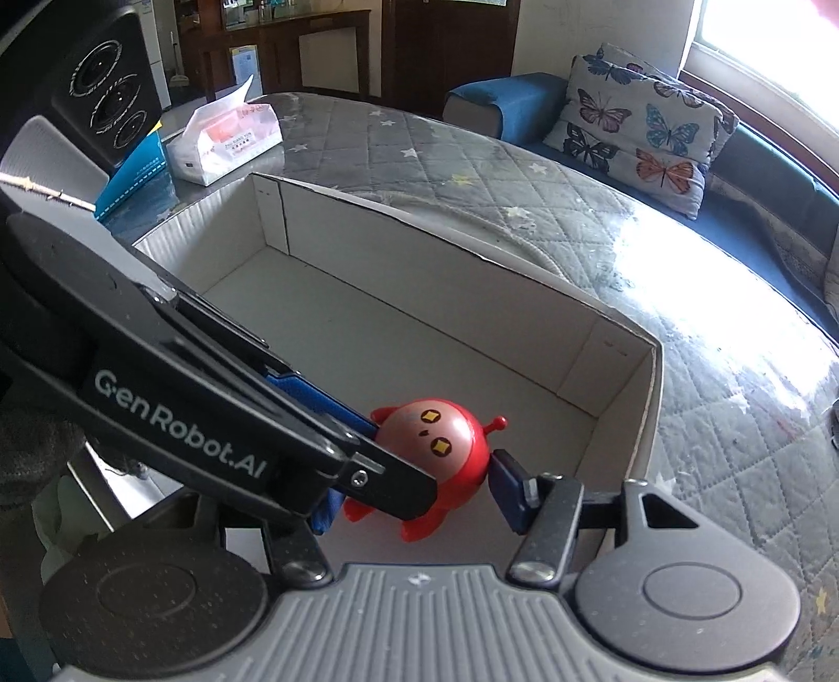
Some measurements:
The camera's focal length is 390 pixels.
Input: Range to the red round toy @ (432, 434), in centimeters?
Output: 12.6 cm
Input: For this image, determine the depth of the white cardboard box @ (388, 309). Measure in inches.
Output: 9.7 in
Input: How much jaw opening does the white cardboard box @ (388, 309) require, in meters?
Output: 0.103 m
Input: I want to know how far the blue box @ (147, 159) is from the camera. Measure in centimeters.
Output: 36.0 cm
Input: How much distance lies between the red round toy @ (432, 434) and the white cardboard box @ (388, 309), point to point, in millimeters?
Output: 136 mm
